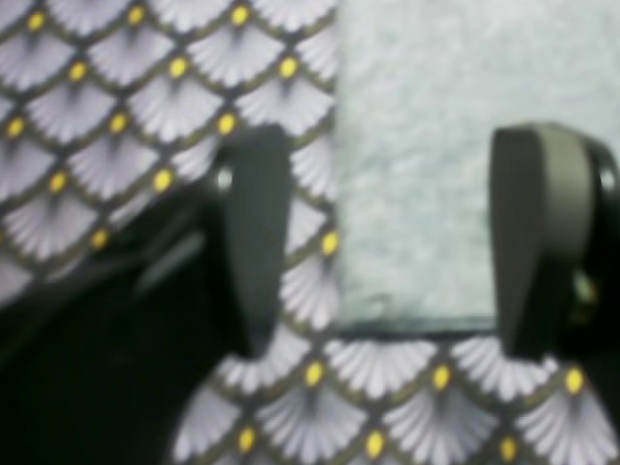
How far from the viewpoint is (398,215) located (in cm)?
17.6

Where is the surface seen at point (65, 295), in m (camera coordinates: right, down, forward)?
(-0.028, 0.007, 0.072)

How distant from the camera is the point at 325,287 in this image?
0.585ft

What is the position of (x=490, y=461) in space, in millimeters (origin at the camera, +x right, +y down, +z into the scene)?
(51, 65, 159)

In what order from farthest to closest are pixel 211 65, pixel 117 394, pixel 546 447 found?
1. pixel 211 65
2. pixel 546 447
3. pixel 117 394

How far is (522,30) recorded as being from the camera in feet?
0.57

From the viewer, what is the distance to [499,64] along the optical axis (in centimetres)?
17.4

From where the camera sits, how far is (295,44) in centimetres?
19.2

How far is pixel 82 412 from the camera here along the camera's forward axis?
0.07 m

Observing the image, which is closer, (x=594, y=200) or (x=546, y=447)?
(x=594, y=200)

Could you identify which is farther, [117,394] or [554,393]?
[554,393]

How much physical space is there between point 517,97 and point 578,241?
0.349 ft

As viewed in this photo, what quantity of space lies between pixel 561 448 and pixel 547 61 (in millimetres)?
117

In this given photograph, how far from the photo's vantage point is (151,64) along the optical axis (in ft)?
0.67

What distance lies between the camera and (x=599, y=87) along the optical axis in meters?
0.17

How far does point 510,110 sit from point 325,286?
80mm

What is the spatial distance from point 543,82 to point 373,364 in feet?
0.34

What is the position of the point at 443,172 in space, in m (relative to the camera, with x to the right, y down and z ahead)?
(0.042, -0.019, 0.174)

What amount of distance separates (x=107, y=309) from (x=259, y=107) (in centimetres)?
12.9

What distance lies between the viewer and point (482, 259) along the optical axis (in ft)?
0.55

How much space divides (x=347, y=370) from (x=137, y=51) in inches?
5.10

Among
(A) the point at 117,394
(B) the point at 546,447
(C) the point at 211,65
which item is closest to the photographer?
(A) the point at 117,394
